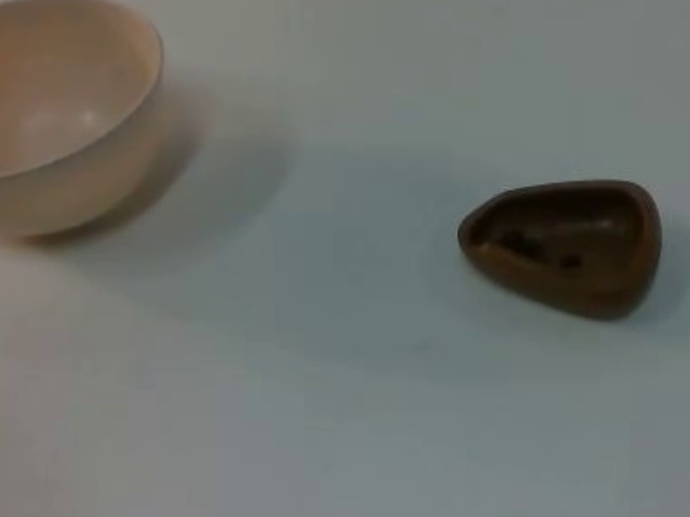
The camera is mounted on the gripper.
Q1. Give the true size of the cup along its longest axis. (in millimetres)
A1. approx. 91 mm

Q2. Along the viewing direction, how far away is the cup in millimetres?
A2. approx. 533 mm

Q3. Depth estimate for the bowl, please. (in millimetres)
A3. approx. 613 mm

